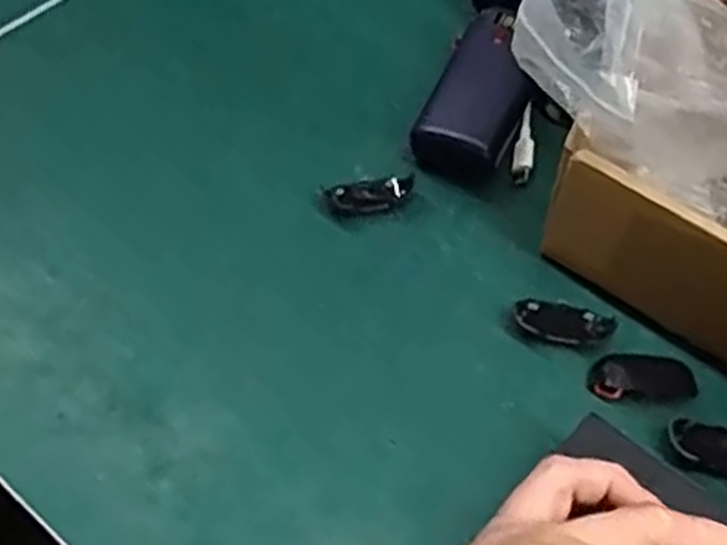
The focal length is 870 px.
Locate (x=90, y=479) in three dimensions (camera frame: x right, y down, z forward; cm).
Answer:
(-10.2, 7.7, 32.6)

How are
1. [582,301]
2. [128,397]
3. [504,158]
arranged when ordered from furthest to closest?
[504,158], [582,301], [128,397]

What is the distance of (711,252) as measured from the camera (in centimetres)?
33.9

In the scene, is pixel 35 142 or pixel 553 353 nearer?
pixel 553 353

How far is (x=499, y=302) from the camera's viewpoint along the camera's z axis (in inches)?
14.93

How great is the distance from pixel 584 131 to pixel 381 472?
16.0 centimetres

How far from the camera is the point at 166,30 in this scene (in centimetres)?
47.5

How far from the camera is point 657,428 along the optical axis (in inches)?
13.77

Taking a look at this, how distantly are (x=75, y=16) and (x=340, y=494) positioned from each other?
0.310 meters

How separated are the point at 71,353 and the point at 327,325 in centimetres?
10.6

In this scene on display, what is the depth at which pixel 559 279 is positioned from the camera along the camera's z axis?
0.393 meters

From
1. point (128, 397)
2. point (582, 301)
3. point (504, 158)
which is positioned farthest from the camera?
point (504, 158)

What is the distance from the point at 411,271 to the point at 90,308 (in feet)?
0.457

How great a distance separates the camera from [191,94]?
45.2 cm

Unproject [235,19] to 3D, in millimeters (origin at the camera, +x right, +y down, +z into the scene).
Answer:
(-71, -141, 485)

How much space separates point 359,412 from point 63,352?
0.125 m

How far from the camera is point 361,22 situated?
19.42 inches

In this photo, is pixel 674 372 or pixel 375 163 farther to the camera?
pixel 375 163

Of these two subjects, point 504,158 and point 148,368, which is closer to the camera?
point 148,368

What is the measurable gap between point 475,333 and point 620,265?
6.8cm

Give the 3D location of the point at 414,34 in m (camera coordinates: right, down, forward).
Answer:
(0.028, -0.133, 0.487)

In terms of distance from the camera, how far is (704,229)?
33.3cm

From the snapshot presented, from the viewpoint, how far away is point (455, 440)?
34.6 cm
